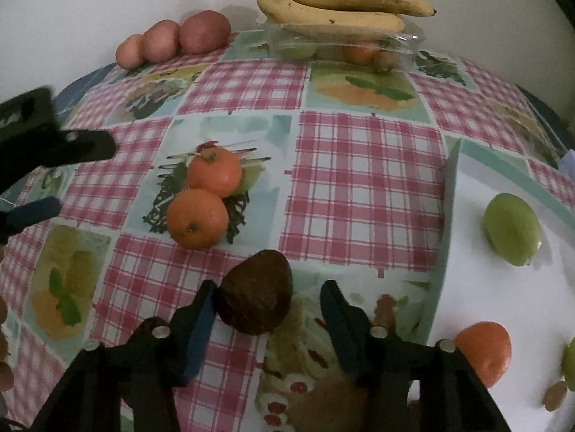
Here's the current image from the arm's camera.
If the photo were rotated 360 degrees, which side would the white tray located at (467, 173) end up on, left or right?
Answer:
right
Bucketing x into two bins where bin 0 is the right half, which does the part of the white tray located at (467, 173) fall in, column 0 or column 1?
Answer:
column 0
